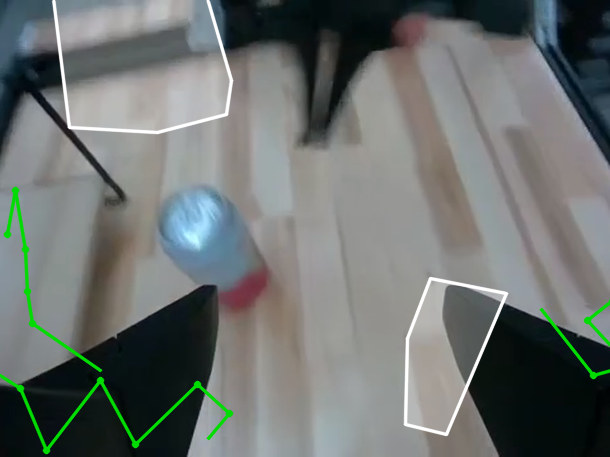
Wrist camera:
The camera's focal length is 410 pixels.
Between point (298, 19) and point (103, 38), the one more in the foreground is point (298, 19).
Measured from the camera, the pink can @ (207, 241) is 30 centimeters away.
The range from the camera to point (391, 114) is 49 centimeters.
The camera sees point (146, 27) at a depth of 66 centimeters.
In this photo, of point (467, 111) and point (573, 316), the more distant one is point (467, 111).
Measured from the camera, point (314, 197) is 44 centimeters away.
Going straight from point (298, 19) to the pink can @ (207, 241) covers 17 centimeters.
